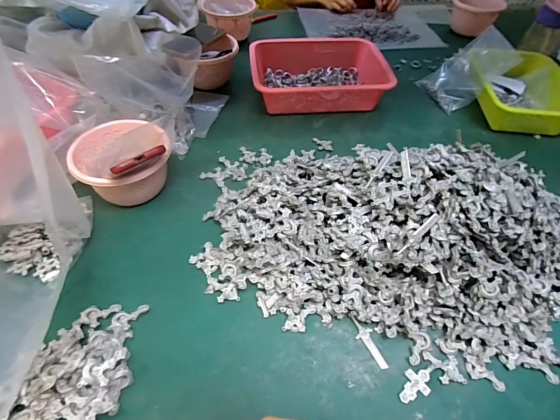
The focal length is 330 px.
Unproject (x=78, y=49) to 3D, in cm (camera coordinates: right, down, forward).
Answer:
(-40.3, -32.1, 66.9)

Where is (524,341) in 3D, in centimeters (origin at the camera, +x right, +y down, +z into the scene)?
(30.3, 16.3, 41.5)

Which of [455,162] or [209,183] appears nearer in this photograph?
[455,162]

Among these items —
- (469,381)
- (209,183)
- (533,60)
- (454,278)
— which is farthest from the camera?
(533,60)

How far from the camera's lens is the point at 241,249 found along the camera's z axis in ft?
1.61

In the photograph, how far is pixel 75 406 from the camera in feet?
1.15

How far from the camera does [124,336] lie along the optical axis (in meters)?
0.42

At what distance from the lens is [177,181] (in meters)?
0.61

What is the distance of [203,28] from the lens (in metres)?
0.93

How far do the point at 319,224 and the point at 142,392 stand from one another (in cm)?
29.8

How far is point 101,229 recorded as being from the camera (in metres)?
0.52

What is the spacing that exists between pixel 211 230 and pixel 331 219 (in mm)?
192

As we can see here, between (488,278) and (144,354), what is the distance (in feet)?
1.47

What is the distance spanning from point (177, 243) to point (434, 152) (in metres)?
0.40

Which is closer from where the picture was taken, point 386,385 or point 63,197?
point 386,385

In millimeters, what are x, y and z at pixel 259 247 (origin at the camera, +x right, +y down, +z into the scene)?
(-29, 53, 468)

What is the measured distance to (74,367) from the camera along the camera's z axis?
0.36m

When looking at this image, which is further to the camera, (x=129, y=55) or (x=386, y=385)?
(x=129, y=55)

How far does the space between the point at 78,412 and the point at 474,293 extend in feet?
1.58

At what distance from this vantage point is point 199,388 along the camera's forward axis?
39.2 centimetres

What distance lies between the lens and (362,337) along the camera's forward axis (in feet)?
1.40

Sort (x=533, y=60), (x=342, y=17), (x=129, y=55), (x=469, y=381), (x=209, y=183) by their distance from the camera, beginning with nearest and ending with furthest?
(x=469, y=381) → (x=209, y=183) → (x=129, y=55) → (x=533, y=60) → (x=342, y=17)

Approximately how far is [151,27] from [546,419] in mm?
943
